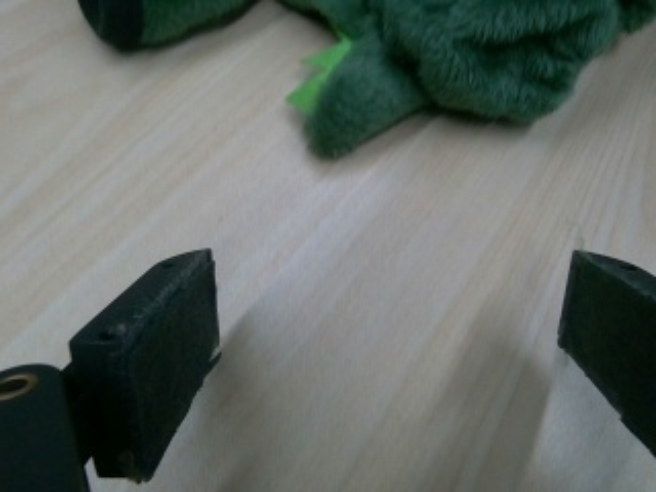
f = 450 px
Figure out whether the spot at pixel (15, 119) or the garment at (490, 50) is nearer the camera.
the garment at (490, 50)

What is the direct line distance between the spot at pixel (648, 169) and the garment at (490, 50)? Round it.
6 cm

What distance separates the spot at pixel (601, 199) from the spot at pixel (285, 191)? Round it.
9 cm

